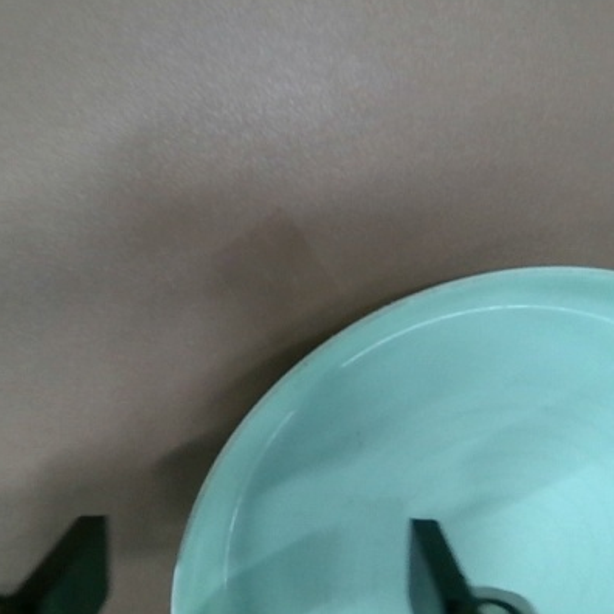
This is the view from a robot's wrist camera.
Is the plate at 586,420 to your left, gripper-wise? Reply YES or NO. NO
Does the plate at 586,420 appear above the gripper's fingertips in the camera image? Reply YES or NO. YES
